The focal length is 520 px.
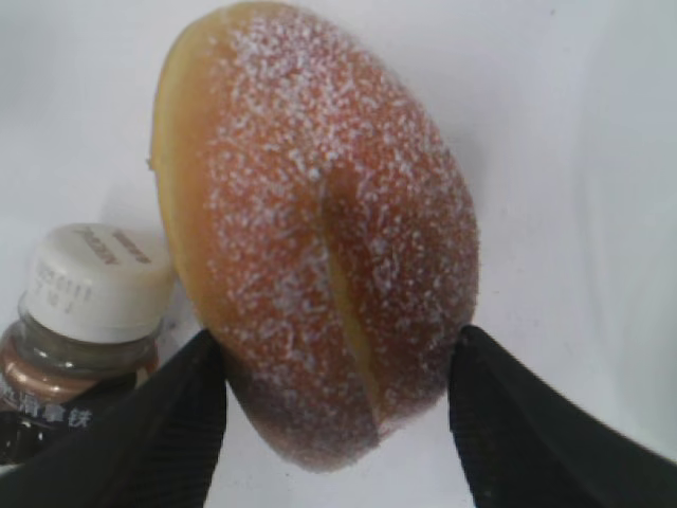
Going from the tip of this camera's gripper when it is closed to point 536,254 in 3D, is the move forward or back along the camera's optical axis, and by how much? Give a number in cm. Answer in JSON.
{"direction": "forward", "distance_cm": 3.6}

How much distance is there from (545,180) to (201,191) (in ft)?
0.334

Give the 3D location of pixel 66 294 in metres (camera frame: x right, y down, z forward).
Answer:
(-0.064, 0.014, 0.122)

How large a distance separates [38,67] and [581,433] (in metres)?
0.155

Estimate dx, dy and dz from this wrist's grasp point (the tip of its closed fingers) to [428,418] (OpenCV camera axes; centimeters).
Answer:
(3.1, 3.6, 5.2)

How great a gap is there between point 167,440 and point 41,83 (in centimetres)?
11.2

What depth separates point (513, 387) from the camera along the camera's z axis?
0.089 meters

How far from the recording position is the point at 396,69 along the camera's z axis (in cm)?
14.2

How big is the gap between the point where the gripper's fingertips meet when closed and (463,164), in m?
0.065

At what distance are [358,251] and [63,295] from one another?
73 millimetres

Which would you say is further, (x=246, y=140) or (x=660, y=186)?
(x=660, y=186)

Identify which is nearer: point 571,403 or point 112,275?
point 571,403

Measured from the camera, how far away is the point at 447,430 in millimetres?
175

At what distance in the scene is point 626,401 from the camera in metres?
0.171

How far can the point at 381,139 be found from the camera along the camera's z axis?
99 mm

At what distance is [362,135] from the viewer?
98 mm

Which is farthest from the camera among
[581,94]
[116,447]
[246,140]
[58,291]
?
[581,94]

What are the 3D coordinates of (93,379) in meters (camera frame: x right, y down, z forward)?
(-0.060, 0.036, 0.128)

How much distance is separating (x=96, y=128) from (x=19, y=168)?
0.088 feet

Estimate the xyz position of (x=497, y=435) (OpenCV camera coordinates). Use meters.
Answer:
(0.027, 0.035, 0.090)

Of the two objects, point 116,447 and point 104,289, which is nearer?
point 116,447

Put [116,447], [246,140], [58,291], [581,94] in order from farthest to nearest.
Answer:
1. [581,94]
2. [58,291]
3. [246,140]
4. [116,447]

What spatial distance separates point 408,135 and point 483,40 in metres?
0.055

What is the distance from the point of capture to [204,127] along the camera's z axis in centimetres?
9.5

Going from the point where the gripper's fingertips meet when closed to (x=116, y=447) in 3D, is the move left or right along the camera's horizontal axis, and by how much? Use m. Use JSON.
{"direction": "left", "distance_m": 0.030}

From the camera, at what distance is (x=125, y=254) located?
0.463 ft

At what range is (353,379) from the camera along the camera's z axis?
10.0 cm
